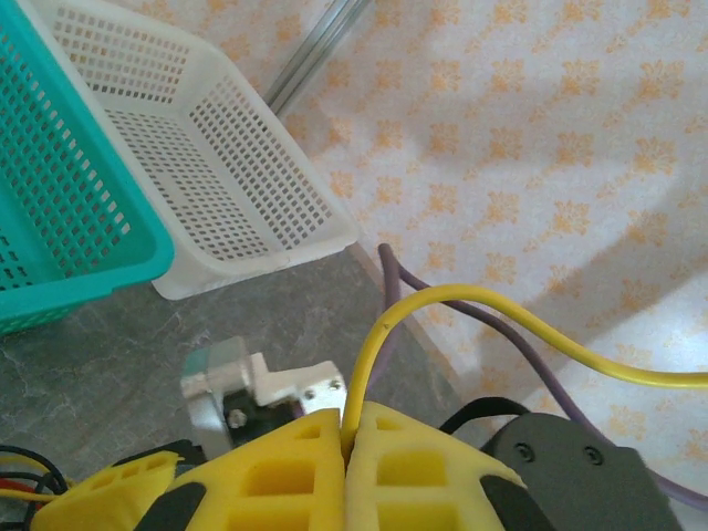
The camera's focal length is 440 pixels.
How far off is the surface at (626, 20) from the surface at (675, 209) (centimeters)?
25.0 centimetres
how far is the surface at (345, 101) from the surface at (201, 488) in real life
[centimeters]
76.1 centimetres
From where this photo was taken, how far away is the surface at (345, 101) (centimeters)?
75.2 centimetres
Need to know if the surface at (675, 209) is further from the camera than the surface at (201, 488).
Yes
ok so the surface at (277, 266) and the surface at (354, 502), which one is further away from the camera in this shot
The surface at (277, 266)
